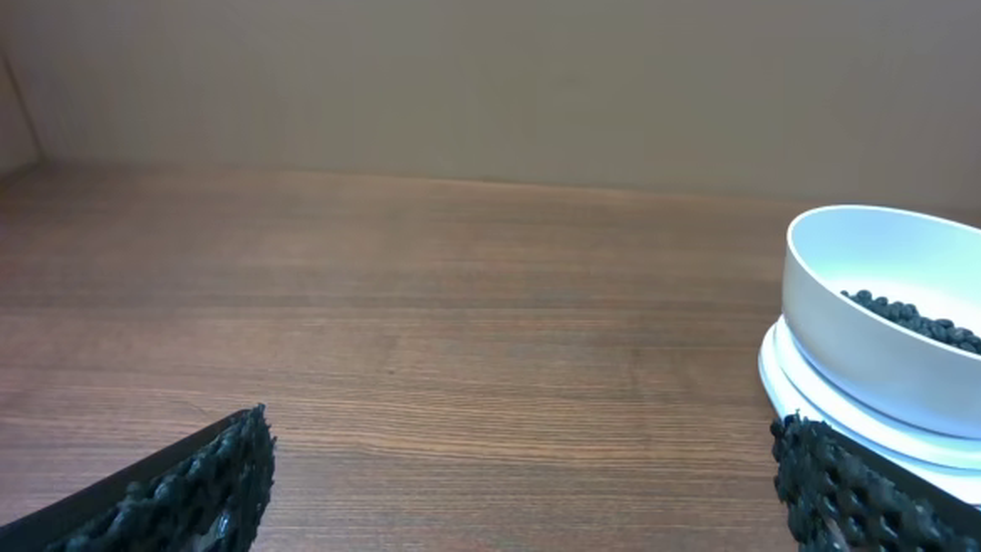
Compared with the fingertips, the white bowl at (931, 343) sits off to the side by 17.4 cm to the right.
In the pointing direction, the distance still to close between the jaws and the white bowl at (931, 343) is 12.5 cm.
